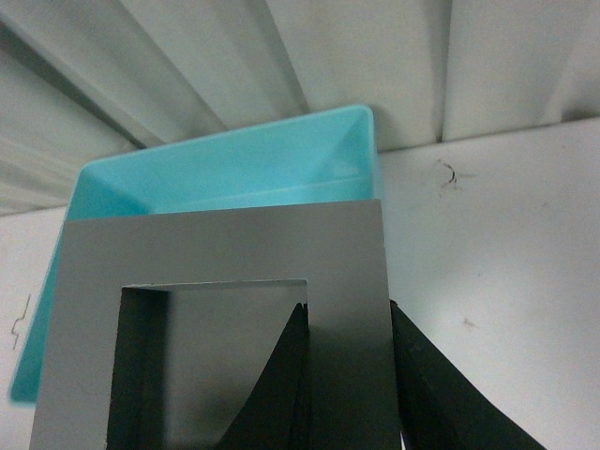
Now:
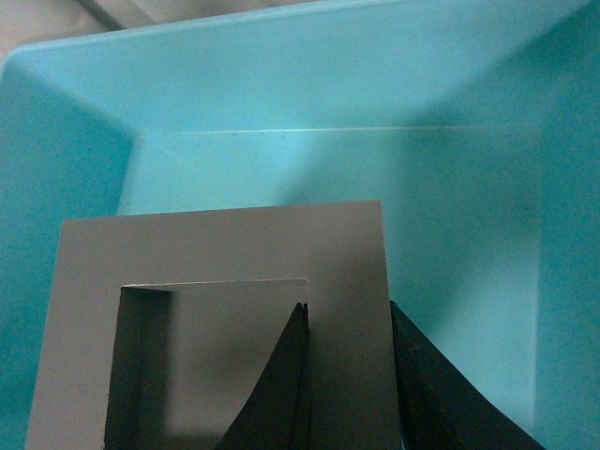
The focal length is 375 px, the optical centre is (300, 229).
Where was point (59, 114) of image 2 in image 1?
[103, 198]
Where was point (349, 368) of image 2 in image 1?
moved
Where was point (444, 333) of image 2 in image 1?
hidden
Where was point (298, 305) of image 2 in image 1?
on the gripper
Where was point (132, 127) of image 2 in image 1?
[147, 204]
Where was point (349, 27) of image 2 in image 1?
[261, 139]
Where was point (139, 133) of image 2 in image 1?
[151, 208]
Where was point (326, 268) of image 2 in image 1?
moved
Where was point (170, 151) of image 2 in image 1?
hidden
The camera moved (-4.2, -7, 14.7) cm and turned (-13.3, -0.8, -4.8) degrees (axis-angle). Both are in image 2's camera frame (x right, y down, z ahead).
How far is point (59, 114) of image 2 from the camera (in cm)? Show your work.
In image 1: (103, 198)
Lens distortion: small
With the camera's turn undone = (103, 198) rotated by (13.3, 0.8, 4.8) degrees = (107, 90)
Disparity in x = 107 - 59 = 48 px
Pixels from centre = 107 - 300 = -193 px
Depth = (focal length * move right - pixels from centre * move ahead) / disparity = (375 * (-4.2) - (-193) * 14.7) / 48 = (-1575 - (-2837.1)) / 48 = 1262.1 / 48 = 26.3 cm
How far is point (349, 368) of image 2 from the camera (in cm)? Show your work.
In image 1: it moved, so can't triangulate
Depth: about 8.6 cm
